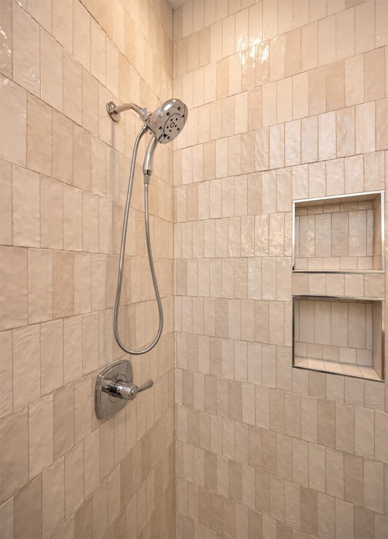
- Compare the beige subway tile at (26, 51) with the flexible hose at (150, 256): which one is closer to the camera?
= beige subway tile
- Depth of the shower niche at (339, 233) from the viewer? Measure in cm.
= 106
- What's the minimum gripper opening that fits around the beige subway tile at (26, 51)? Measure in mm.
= 54
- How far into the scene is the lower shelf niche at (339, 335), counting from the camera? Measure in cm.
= 106
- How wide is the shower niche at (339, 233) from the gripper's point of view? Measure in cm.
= 30
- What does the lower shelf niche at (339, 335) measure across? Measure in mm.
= 301
